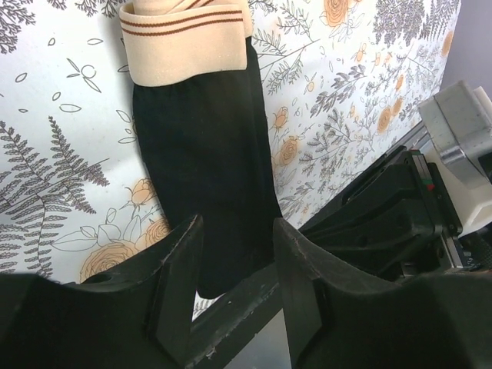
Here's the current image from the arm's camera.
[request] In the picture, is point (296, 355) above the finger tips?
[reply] No
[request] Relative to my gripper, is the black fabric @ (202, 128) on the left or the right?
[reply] left
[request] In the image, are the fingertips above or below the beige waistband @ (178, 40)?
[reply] Below
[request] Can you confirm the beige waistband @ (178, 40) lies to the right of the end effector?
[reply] No
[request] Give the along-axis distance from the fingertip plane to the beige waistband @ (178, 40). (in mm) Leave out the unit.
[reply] 73
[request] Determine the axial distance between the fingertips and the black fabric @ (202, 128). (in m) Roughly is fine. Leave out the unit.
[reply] 0.07
